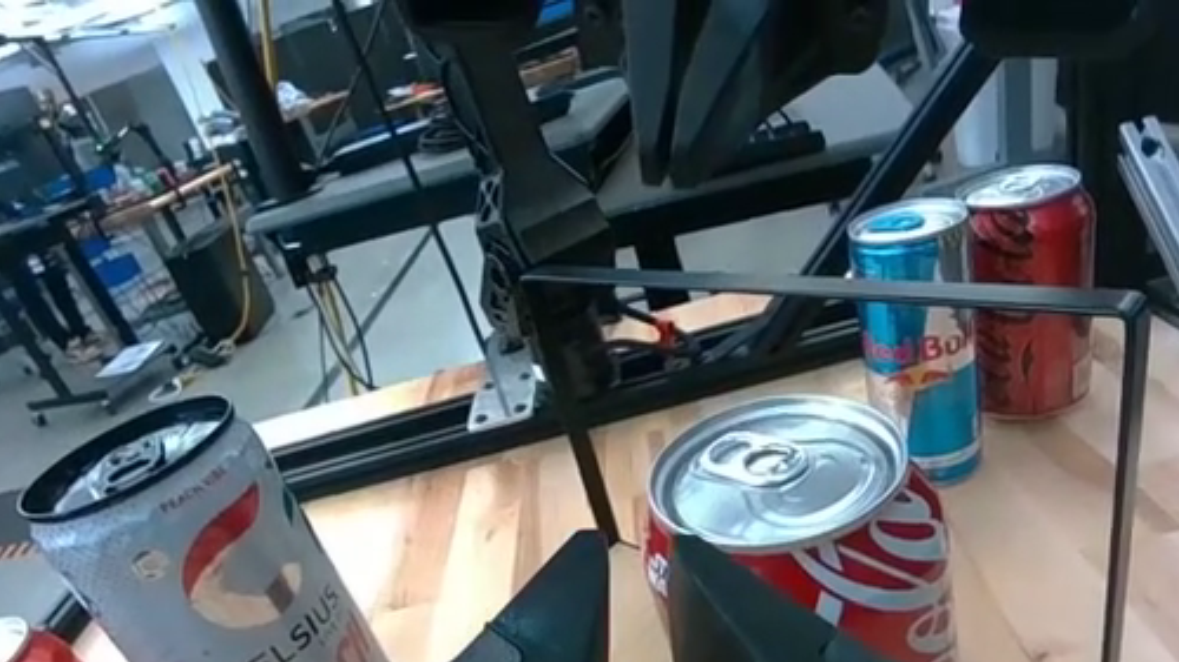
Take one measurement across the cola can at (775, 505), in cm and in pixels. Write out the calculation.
Physical span ~ 6.2 cm
Edge pixels: (653, 467), (945, 558)
Apparent span = sqrt((945 - 653)**2 + (558 - 467)**2) = 306 px
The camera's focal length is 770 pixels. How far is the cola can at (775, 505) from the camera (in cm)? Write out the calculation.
Distance = focal length * physical span / apparent span = 770 * 6.2 / 306 = 15.6 cm
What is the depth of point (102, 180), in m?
3.893
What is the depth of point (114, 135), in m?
4.435
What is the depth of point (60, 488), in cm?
18.8
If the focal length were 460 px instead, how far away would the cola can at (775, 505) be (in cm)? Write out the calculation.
Distance = focal length * physical span / apparent span = 460 * 6.2 / 306 = 9.3 cm
